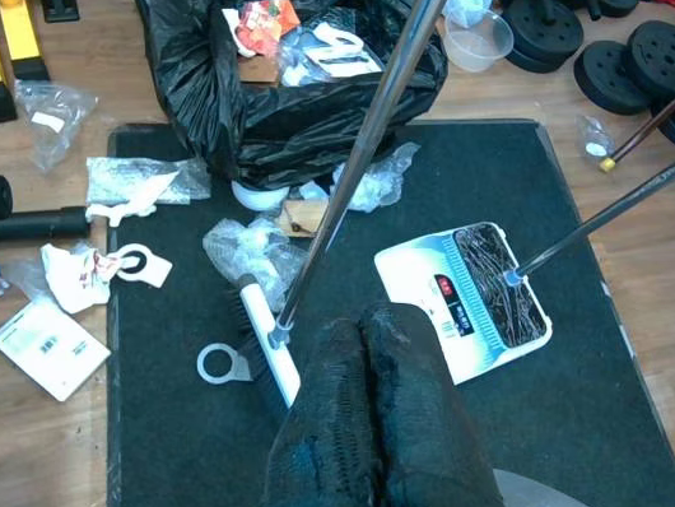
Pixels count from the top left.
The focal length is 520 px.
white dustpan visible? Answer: yep
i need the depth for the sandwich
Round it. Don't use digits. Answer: sandwich not visible
